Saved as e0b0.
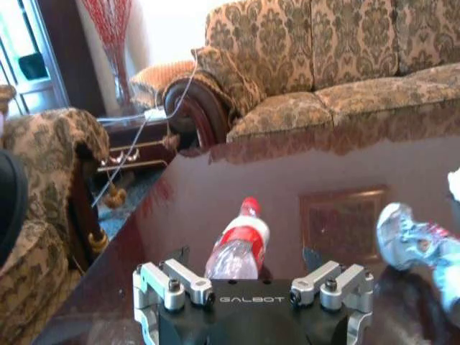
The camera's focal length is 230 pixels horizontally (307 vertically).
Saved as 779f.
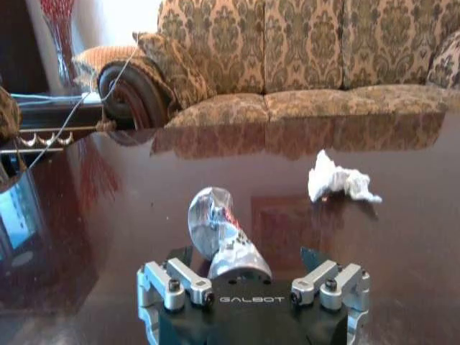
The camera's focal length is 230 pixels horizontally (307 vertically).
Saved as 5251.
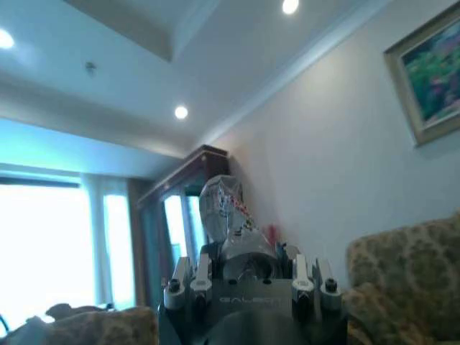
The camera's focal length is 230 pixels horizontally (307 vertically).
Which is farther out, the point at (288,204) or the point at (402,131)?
The point at (288,204)
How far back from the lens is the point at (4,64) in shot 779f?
About 1.69 metres
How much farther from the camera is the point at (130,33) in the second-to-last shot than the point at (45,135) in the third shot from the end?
1.10 metres
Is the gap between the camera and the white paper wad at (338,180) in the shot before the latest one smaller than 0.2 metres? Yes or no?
No
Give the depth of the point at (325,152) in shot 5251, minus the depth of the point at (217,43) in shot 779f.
0.62 metres
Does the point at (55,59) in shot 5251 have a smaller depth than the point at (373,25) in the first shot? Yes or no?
No
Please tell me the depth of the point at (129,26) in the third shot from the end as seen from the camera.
About 1.99 metres
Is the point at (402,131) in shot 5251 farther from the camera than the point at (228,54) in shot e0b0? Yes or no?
Yes
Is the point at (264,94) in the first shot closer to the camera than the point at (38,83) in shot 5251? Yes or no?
Yes
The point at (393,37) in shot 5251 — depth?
About 1.89 metres
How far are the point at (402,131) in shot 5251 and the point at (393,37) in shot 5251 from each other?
About 0.59 metres
